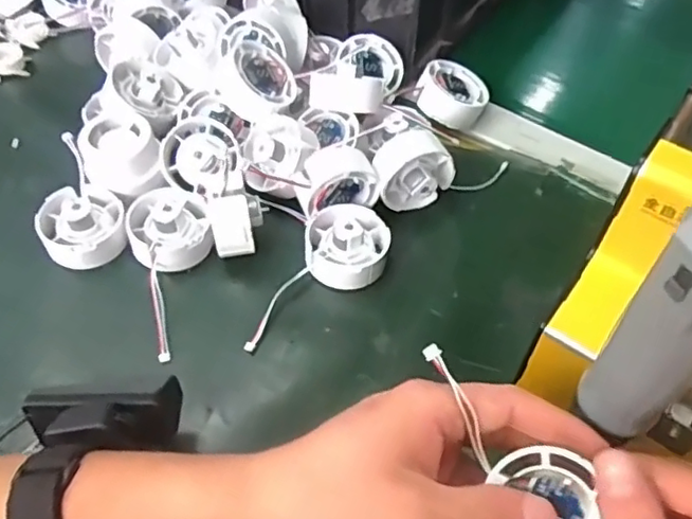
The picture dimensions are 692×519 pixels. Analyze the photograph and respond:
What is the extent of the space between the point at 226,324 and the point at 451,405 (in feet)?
0.625

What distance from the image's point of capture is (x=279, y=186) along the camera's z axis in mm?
440

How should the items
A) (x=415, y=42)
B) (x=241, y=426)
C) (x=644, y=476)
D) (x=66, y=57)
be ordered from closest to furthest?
1. (x=644, y=476)
2. (x=241, y=426)
3. (x=415, y=42)
4. (x=66, y=57)

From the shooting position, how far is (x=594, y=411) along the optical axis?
270 millimetres

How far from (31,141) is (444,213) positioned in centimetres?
33.1

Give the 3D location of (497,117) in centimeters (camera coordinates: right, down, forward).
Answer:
(12.6, -11.8, 52.8)

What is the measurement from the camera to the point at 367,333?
15.68 inches

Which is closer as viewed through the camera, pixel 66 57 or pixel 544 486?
pixel 544 486

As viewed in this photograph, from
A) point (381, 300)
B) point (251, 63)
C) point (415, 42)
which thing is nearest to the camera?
point (381, 300)

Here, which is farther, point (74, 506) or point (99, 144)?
point (99, 144)

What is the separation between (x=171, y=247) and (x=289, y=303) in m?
0.087

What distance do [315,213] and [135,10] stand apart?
0.867 feet

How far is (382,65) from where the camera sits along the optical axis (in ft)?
1.675

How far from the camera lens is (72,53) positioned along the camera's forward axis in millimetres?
581

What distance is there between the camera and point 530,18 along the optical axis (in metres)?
0.800

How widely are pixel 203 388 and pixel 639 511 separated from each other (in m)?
0.244

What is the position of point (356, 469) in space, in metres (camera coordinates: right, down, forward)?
(0.004, 0.080, 0.242)

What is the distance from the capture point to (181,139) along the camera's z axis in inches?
17.84

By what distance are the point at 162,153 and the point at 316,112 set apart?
0.376 ft

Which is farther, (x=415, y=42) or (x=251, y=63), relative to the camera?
(x=415, y=42)

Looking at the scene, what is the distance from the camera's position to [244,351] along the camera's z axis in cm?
39.0

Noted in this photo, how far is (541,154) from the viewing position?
48.9cm

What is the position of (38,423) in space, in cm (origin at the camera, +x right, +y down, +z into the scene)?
(-15.0, 8.0, 31.2)
